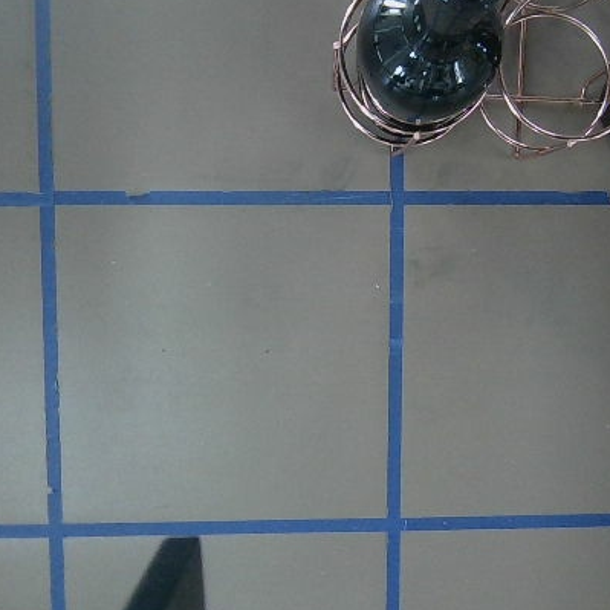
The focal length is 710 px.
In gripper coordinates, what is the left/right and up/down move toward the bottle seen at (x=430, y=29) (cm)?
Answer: 1.6 right; 15.2 up
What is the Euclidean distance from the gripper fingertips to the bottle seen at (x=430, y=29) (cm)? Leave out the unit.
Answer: 21.3
